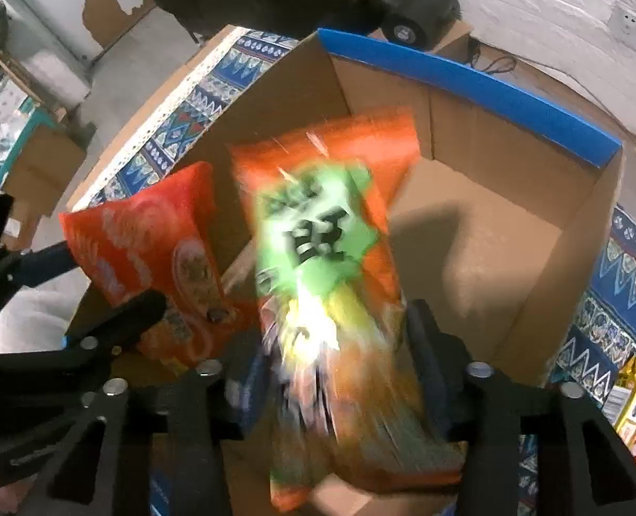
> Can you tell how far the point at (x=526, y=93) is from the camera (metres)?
about 0.127 metres
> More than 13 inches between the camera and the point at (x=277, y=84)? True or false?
false
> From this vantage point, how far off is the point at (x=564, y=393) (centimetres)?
about 6.1 centimetres
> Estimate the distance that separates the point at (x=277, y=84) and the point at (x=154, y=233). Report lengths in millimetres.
about 136 millimetres
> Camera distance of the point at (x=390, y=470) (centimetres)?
about 7.7 centimetres
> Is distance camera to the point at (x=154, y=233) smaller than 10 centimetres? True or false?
false
